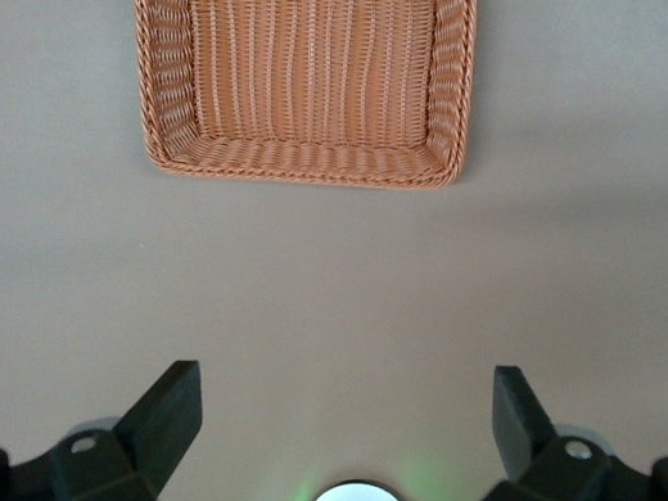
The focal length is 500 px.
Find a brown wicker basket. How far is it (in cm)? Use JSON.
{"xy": [302, 58], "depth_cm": 56.6}
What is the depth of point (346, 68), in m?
0.568
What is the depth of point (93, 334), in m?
0.653
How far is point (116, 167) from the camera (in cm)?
60.2
